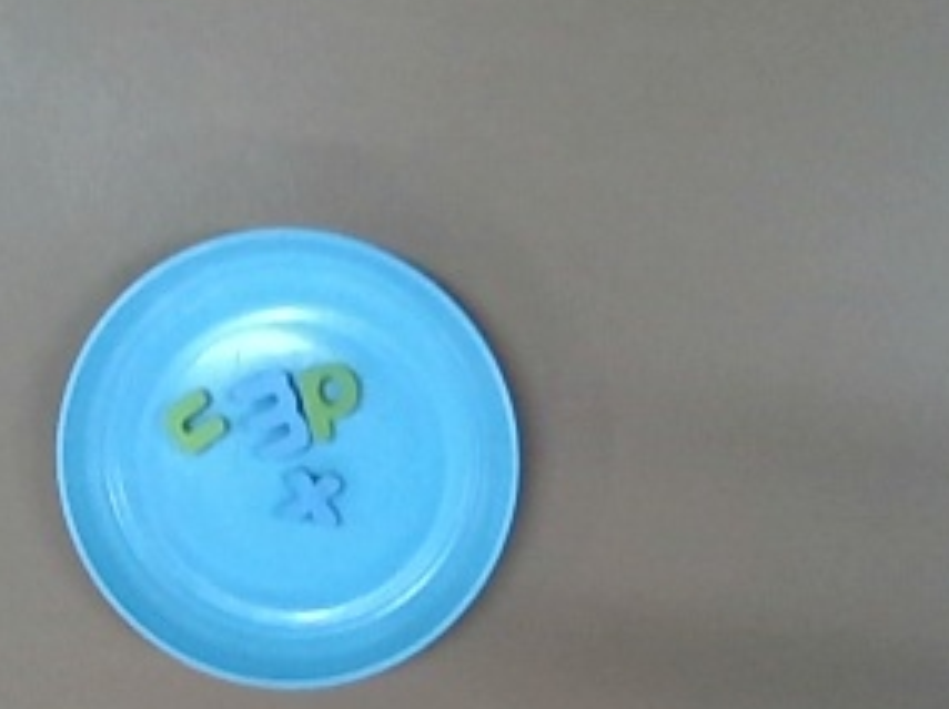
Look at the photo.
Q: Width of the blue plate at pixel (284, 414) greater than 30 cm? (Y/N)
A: N
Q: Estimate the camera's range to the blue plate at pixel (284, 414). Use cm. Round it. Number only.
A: 56
